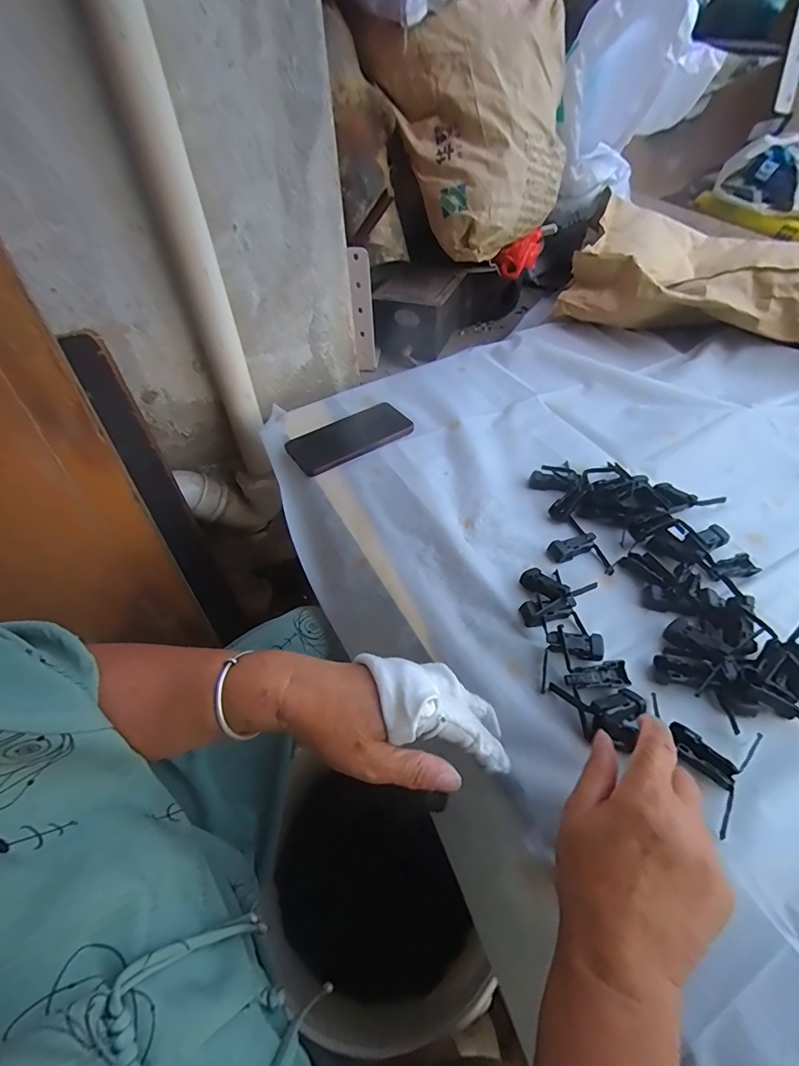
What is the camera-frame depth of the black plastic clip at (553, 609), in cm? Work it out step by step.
Edges: (518, 610), (597, 585)
Real size parallel to the image plane: about 7.7 cm
Size in pixels = sqrt((597 - 518)^2 + (610 - 585)^2) = 83 px
Focal length: about 440 px
Depth = focal length * real size / size in pixels = 440 * 7.7 / 83 = 40.8 cm
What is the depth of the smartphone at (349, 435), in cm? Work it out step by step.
Edges: (293, 461), (402, 413)
Real size parallel to the image plane: about 16.2 cm
Size in pixels = sqrt((402 - 293)^2 + (461 - 413)^2) = 119 px
Depth = focal length * real size / size in pixels = 440 * 16.2 / 119 = 59.9 cm
